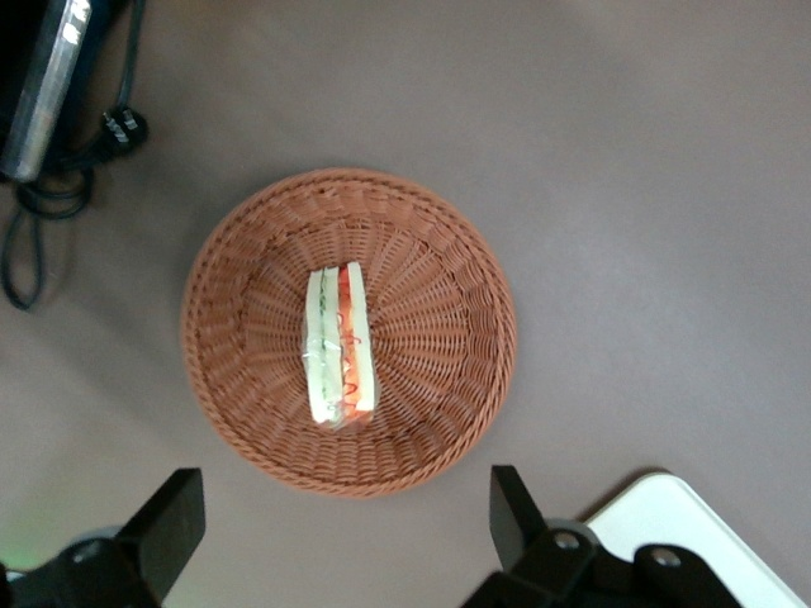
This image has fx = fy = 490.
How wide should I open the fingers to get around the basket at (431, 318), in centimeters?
29.2 centimeters
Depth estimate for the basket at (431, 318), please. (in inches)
18.2 inches
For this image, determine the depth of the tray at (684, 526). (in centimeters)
49.8 centimeters
